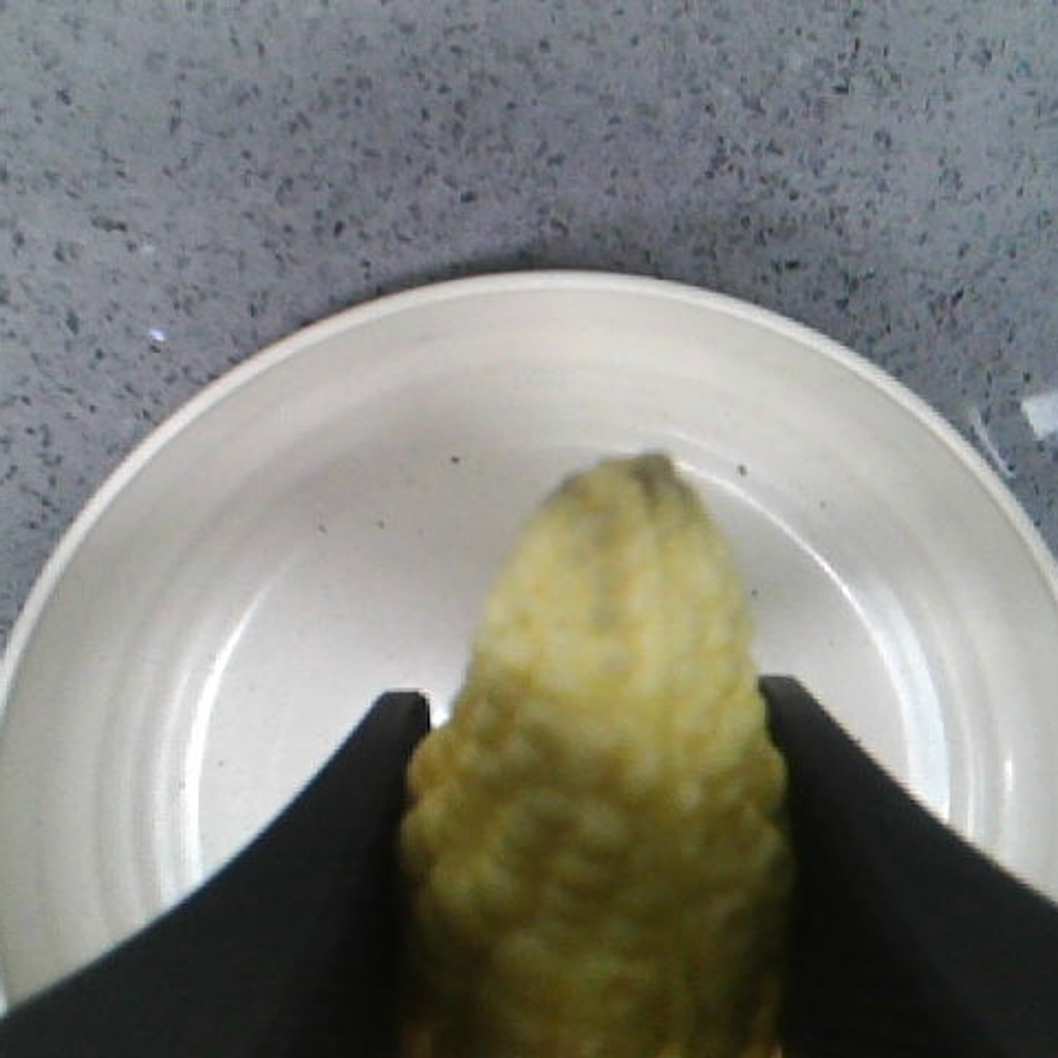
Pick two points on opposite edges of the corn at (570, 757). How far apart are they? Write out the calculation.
Physical size ≈ 3.4 cm
Edges: (415, 757), (779, 757)
Size in the image = 779 - 415 = 364 px
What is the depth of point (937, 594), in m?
0.206
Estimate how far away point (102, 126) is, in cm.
20.8
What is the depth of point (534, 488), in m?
0.206
